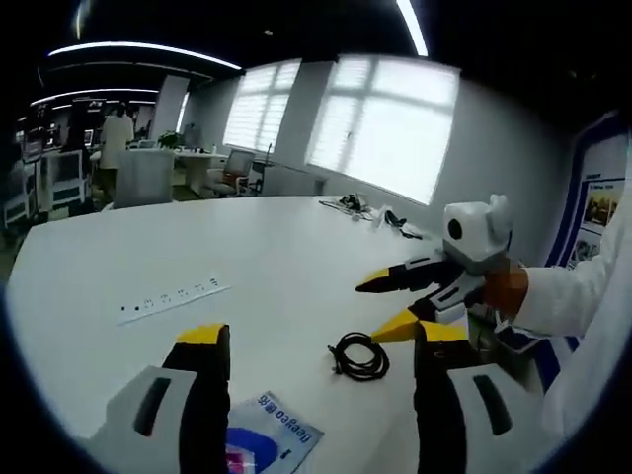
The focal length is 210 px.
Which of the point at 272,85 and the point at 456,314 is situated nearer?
the point at 456,314

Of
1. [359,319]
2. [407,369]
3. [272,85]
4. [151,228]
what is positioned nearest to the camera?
[407,369]

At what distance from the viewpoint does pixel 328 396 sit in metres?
0.251

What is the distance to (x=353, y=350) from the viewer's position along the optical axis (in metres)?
0.358

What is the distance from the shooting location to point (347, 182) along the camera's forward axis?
2506mm

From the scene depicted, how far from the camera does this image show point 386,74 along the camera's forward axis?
1966 mm

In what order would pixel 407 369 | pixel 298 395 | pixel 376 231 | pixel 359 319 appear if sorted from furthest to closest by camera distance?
pixel 376 231, pixel 359 319, pixel 407 369, pixel 298 395

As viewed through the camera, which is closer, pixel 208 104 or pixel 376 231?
pixel 376 231

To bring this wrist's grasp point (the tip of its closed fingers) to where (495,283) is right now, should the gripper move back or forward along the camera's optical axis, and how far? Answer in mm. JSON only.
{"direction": "forward", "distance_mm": 51}

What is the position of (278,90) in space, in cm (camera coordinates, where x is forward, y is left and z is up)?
(289.3, 74.5, 248.0)

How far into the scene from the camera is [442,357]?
0.226ft

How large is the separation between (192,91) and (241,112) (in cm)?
314.7

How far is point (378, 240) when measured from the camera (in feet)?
3.404

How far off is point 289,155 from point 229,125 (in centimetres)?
202.0

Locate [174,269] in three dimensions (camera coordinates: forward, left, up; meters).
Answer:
(0.405, 0.357, -0.082)

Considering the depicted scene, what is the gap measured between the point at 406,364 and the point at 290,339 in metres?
0.240

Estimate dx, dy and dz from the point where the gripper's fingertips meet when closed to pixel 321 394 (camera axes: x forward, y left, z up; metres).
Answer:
(0.128, -0.001, -0.196)

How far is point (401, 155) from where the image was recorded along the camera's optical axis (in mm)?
2115

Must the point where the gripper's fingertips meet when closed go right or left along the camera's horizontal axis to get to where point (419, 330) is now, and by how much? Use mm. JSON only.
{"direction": "right", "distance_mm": 58}

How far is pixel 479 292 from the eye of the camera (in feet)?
0.516

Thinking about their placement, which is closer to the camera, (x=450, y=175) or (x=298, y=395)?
(x=298, y=395)

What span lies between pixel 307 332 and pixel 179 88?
20.258 feet

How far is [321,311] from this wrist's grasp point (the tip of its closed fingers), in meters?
0.343

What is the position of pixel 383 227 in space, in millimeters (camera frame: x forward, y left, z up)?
(1319, -400, 48)

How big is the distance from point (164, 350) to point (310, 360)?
252 millimetres

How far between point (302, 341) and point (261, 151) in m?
3.485

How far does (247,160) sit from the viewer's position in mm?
2729
